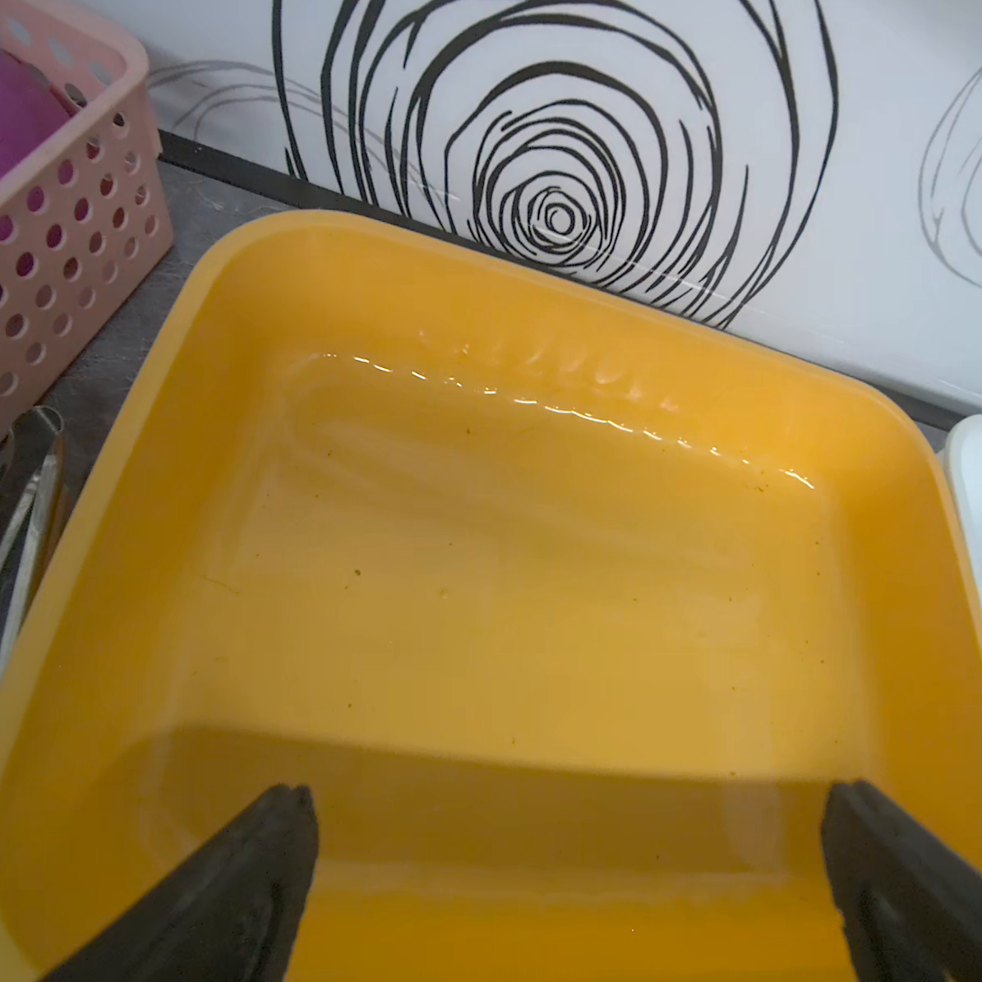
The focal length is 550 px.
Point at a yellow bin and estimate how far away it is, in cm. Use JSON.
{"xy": [502, 559], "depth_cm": 26.4}
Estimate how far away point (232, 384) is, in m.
0.23
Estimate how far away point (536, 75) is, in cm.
29.0
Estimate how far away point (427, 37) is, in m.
0.28
